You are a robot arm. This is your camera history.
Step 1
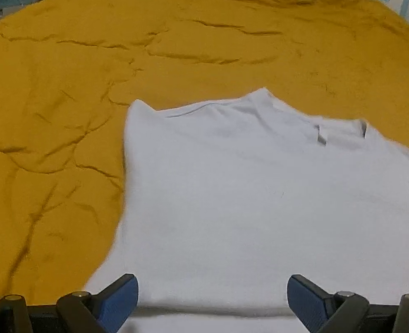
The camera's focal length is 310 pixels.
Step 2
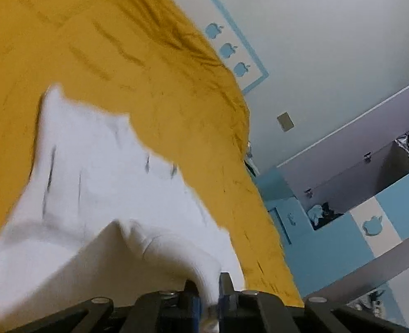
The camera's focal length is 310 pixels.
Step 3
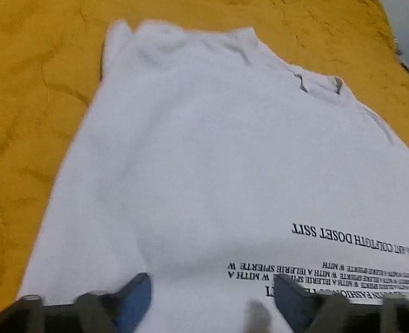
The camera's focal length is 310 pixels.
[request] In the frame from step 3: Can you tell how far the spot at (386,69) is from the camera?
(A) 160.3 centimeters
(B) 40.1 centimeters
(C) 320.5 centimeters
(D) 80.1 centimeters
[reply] D
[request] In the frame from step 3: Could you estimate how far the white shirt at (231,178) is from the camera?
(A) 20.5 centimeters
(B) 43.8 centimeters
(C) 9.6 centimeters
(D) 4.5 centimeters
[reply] A
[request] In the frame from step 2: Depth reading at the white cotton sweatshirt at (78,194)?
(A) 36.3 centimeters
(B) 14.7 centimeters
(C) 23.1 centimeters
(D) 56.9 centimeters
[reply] A
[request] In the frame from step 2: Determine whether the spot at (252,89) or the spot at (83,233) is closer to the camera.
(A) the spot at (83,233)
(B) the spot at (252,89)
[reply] A
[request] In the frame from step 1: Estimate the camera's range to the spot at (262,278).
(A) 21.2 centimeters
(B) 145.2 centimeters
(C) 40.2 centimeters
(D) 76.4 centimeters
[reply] A
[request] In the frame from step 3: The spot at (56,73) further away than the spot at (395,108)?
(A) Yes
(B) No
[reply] B
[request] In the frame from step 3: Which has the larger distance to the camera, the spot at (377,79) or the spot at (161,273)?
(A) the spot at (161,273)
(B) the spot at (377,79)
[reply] B
